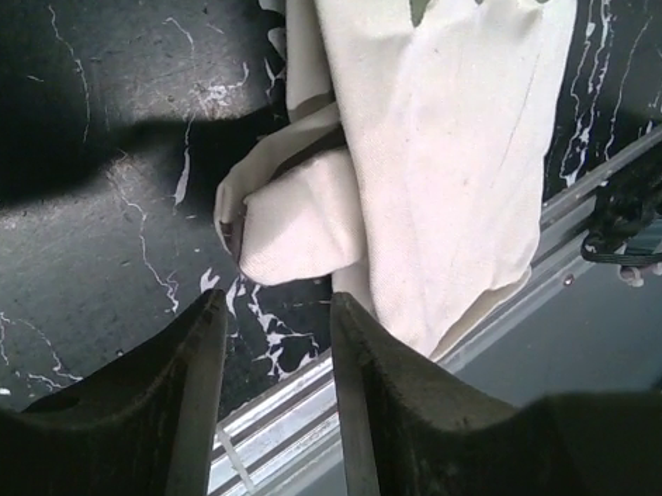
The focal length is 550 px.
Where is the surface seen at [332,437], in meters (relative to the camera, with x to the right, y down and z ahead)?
(0.000, 0.109, 0.320)

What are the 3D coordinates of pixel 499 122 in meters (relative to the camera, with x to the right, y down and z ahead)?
(0.069, -0.052, 0.232)

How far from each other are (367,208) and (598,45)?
7.70 inches

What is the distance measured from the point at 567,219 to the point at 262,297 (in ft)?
0.784

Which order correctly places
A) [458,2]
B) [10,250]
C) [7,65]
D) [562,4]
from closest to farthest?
[7,65] < [10,250] < [458,2] < [562,4]

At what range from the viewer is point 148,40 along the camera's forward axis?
0.150m

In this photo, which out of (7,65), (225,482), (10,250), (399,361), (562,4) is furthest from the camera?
(225,482)

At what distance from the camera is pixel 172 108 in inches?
6.47

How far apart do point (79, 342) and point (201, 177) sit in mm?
71

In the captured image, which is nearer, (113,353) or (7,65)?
(7,65)

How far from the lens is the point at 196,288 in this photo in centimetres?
20.4

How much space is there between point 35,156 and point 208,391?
0.086 meters

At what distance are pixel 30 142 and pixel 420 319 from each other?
172 mm

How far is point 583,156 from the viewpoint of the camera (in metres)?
0.350

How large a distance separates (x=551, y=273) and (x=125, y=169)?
321 millimetres

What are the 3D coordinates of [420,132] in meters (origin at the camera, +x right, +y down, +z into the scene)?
(0.032, -0.042, 0.203)

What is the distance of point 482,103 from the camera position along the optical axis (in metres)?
0.218

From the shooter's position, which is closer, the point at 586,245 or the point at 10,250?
the point at 10,250

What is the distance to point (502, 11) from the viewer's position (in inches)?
7.88

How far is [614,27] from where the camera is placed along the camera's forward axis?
301 mm

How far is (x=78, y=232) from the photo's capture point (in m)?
0.164

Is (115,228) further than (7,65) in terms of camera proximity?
Yes

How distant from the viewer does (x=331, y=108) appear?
0.600 feet
